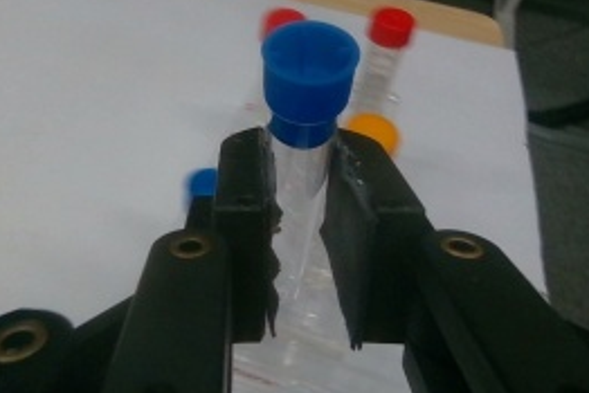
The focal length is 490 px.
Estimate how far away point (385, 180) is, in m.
0.08
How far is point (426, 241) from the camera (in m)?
0.07
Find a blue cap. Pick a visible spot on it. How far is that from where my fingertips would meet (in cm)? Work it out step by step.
Where the fingertips would meet: pixel (287, 174), depth: about 11.2 cm
Blue cap: pixel (309, 72), depth: about 7.7 cm
Forward = object depth - fingertip depth = 7.7 - 11.2 = -3.5 cm
Right of the fingertips: about 0.1 cm
Down from the fingertips: about -1.8 cm
Distance = sqrt(forward^2 + right^2 + down^2) = sqrt((-3.5)^2 + 0.1^2 + (-1.8)^2) = 3.9 cm
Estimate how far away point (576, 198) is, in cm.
116.1
